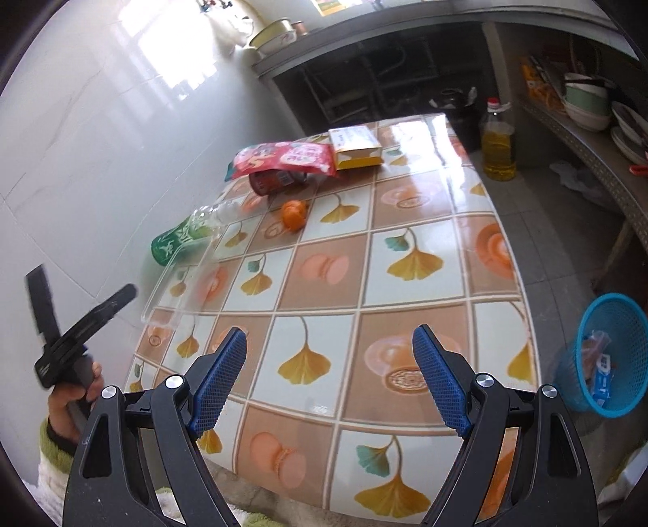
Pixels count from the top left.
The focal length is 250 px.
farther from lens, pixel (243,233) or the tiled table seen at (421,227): Pixel (243,233)
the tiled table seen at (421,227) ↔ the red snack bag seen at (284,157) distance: 24.2 centimetres
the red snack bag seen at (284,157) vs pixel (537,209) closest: The red snack bag seen at (284,157)
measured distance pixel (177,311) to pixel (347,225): 30.0 centimetres
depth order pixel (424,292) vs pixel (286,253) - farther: Pixel (286,253)
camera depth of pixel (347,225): 30.0 centimetres
